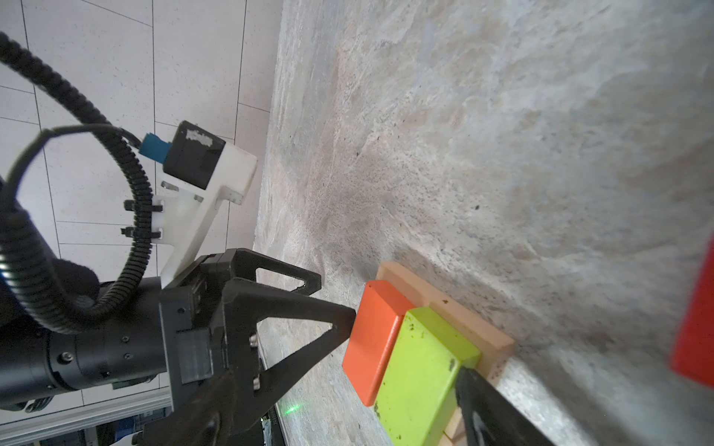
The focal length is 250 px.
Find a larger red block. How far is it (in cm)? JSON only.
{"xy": [385, 305], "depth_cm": 12.8}
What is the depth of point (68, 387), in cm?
15.2
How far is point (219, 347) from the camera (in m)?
0.137
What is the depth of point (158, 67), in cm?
40.1
